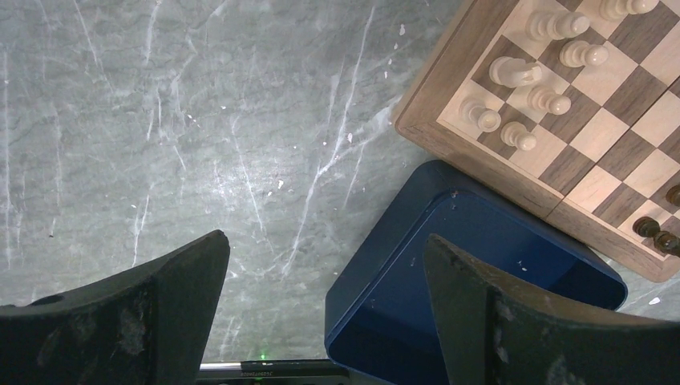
- jaw tips to the navy tray at (481, 228) forward along the approach axis: 8.9 centimetres.
- the navy tray at (481, 228) side-to-side offset from the fingertips: 13.0 centimetres right.
